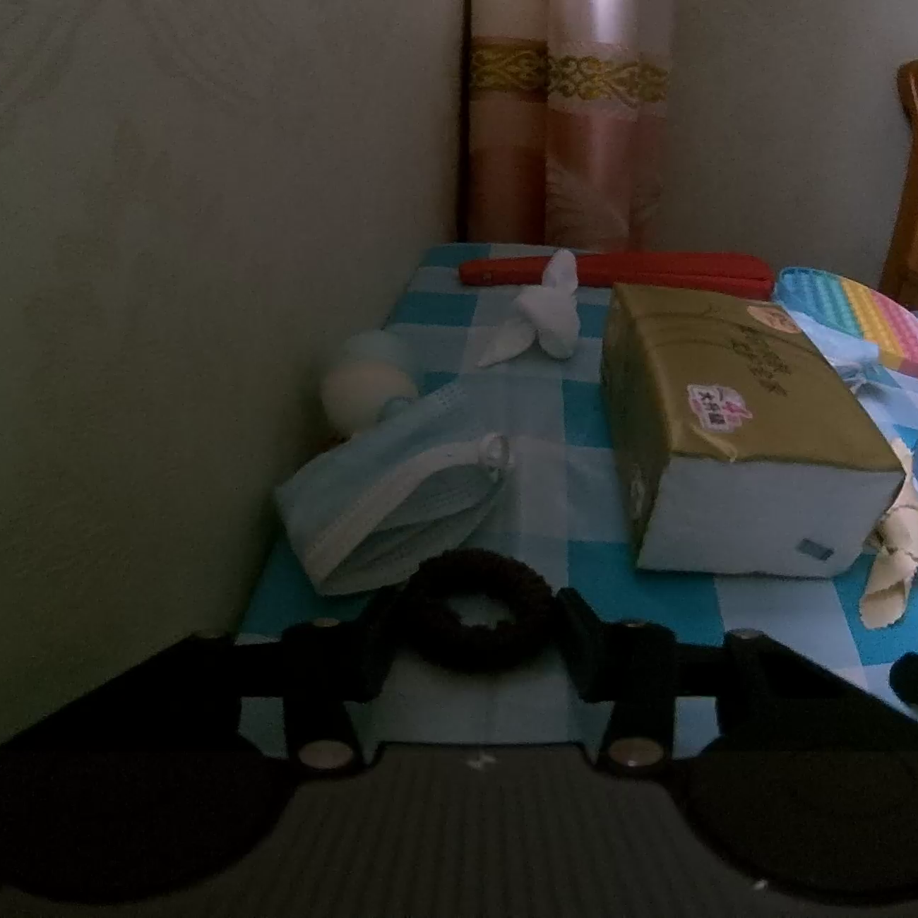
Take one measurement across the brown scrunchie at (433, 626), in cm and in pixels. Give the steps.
Actual span ≈ 3.5 cm
Edges: (477, 549), (477, 671)
Span in pixels = 671 - 549 = 122 px
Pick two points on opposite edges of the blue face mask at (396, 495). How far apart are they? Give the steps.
Actual span ≈ 7.9 cm
Edges: (298, 558), (495, 433)
Span in pixels = √((495 - 298)² + (558 - 433)²) = 233 px
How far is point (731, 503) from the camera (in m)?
0.15
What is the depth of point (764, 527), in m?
0.16
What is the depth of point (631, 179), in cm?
46.9
